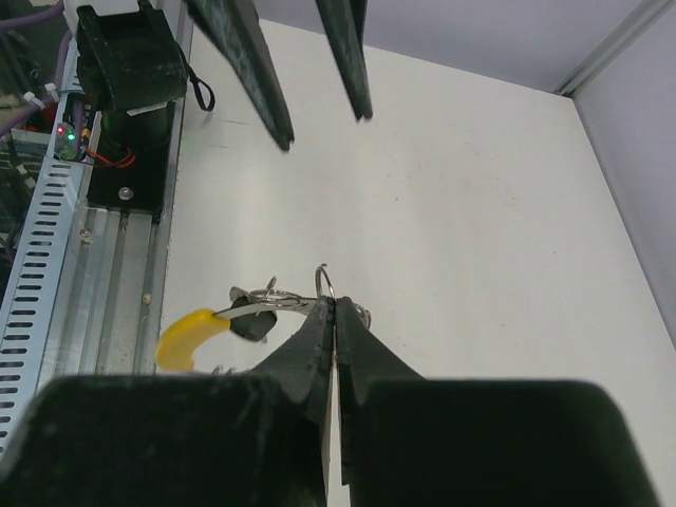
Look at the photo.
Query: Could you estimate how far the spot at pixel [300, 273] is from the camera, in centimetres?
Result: 45.2 centimetres
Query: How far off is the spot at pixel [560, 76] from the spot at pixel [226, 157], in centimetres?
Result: 70.6 centimetres
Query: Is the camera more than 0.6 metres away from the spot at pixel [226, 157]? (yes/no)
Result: No
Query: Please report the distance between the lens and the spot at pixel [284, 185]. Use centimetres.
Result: 49.4 centimetres
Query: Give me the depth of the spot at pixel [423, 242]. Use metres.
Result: 0.526 metres
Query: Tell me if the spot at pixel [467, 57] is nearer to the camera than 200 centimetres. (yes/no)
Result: Yes
